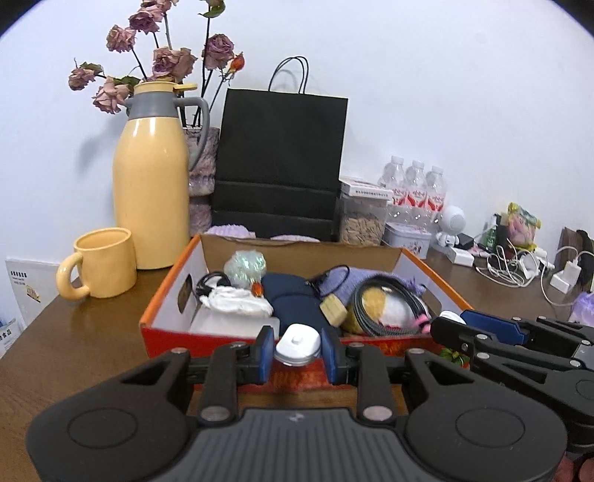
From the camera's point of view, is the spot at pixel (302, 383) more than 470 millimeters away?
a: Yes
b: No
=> b
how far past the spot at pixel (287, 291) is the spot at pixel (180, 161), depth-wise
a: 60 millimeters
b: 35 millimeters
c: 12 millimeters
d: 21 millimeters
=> a
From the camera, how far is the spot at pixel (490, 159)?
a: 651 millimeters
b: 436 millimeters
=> a
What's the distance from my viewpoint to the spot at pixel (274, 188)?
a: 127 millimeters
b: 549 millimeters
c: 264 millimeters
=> b
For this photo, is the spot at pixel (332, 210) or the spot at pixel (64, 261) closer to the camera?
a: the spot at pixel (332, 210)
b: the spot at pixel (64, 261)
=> b
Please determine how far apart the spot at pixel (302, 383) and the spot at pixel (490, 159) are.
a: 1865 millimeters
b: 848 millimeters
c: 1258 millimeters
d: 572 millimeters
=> b
